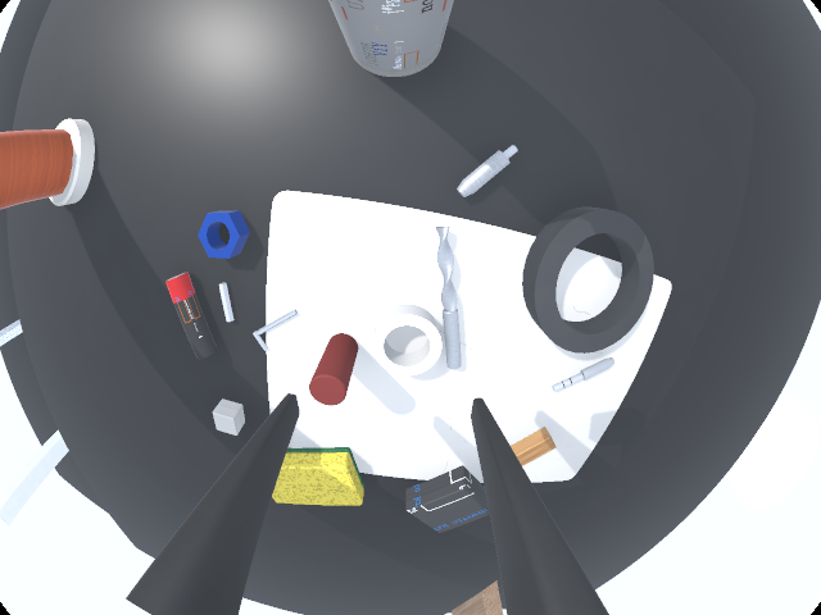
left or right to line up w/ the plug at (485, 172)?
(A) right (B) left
(A)
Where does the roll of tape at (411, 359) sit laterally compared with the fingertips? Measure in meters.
Right: 0.013 meters
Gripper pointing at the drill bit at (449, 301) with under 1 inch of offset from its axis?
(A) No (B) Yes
(A)
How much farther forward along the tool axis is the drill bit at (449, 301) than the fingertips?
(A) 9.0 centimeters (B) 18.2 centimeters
(A)
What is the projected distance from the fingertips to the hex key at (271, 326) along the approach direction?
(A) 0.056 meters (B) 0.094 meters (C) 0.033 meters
(B)
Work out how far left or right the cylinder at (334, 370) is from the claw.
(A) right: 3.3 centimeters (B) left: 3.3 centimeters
(B)
